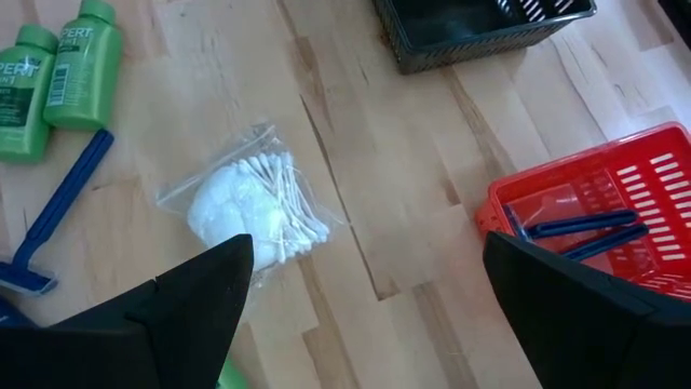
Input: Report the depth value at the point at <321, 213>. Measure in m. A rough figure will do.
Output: 0.26 metres.
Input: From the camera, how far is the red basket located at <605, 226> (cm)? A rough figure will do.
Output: Roughly 26 centimetres from the viewpoint.
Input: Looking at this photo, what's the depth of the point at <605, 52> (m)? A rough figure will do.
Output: Maybe 0.32 metres.
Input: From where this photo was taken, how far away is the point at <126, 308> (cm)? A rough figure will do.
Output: Around 6 centimetres.
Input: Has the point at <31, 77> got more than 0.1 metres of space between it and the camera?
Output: Yes.
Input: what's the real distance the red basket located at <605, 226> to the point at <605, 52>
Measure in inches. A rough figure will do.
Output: I get 7 inches.
